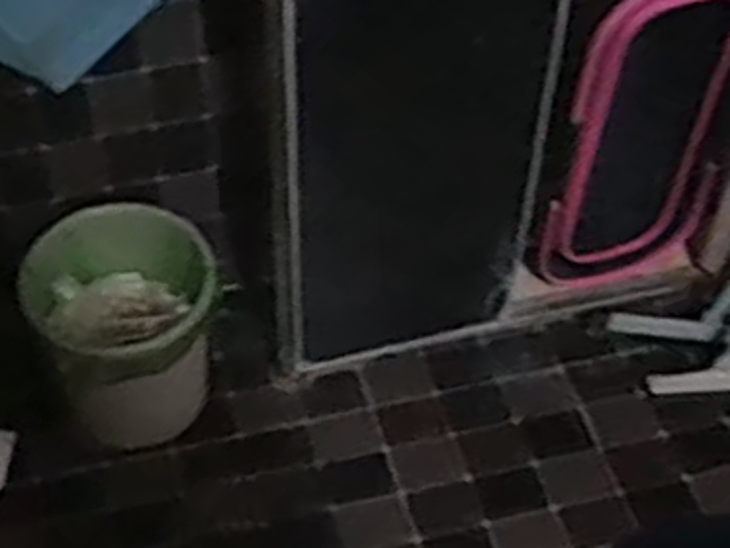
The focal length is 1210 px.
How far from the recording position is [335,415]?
175.4 cm

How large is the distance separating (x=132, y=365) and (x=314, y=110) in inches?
19.67

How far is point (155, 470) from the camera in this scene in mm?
1691

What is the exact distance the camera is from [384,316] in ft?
5.789

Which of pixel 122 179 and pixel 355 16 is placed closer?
pixel 355 16

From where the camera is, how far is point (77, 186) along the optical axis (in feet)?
5.478

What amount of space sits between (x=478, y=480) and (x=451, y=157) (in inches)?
18.09

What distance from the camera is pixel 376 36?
142.2 cm

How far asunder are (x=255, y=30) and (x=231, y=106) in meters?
0.154

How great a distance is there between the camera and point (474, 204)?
1716 mm

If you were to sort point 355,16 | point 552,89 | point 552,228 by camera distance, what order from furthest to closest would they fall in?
1. point 552,228
2. point 552,89
3. point 355,16

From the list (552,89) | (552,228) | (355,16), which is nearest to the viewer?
(355,16)

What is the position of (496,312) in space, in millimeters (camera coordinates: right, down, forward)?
(199, 58, 1850)

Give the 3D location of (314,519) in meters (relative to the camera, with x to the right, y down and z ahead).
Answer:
(-0.070, 0.339, 1.658)

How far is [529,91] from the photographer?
5.264 feet

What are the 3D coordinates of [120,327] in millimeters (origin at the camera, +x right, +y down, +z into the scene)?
(-340, 75, 1660)

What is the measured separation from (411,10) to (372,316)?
0.504m

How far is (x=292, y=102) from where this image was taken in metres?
1.446

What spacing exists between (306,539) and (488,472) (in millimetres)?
282

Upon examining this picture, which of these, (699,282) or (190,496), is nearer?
(190,496)

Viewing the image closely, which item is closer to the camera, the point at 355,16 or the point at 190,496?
the point at 355,16

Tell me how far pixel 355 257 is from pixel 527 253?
0.284 m

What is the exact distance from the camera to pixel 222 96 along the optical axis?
5.264 feet
